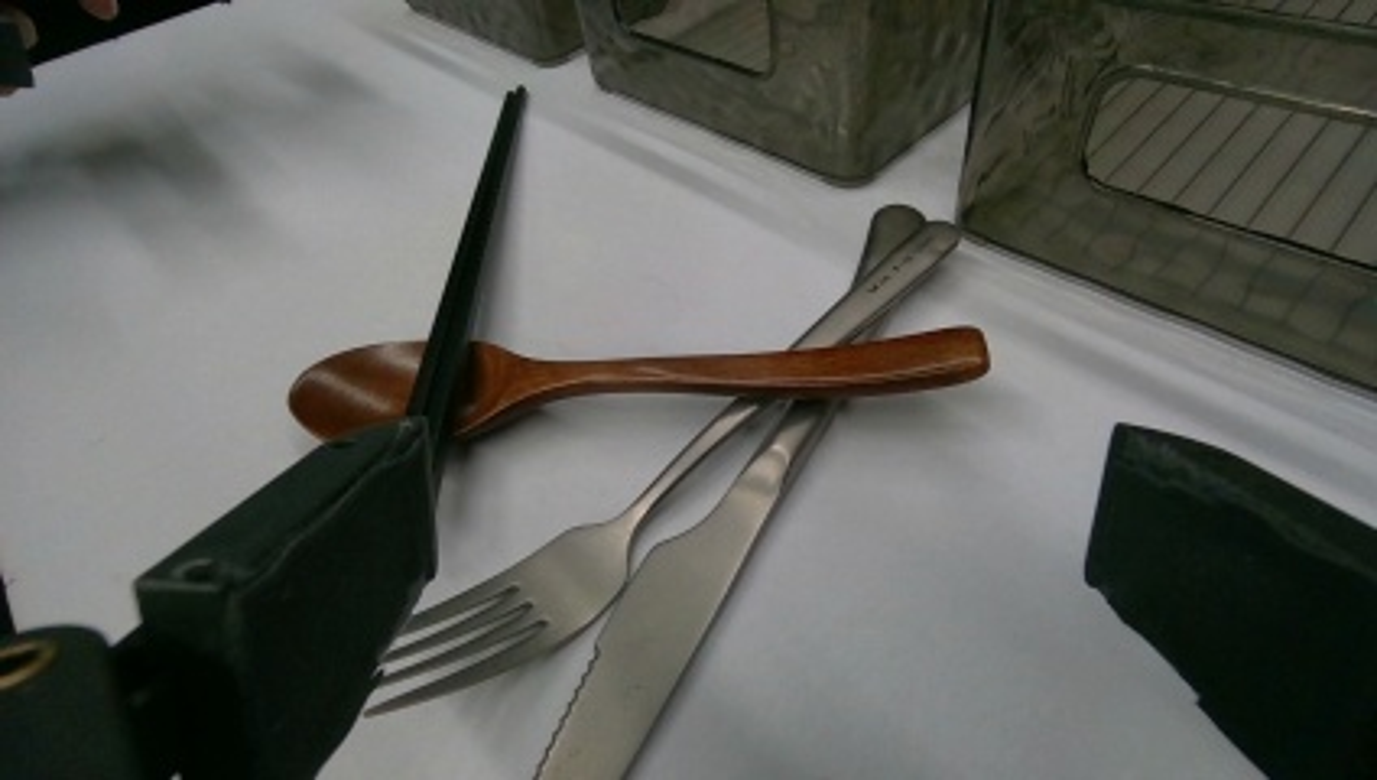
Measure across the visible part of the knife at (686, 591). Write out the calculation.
Actual span ≈ 2.0 cm
Opposite edges: (643, 566), (719, 610)
Apparent span = √((719 - 643)² + (610 - 566)²) = 88 px
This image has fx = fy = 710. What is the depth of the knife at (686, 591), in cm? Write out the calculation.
Depth = focal length × actual span / apparent span = 710 × 2.0 / 88 = 16.1 cm
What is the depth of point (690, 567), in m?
0.158
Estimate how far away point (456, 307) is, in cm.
21.0
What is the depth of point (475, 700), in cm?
14.7
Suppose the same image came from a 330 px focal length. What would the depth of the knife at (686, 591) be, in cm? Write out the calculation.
Depth = focal length × actual span / apparent span = 330 × 2.0 / 88 = 7.5 cm
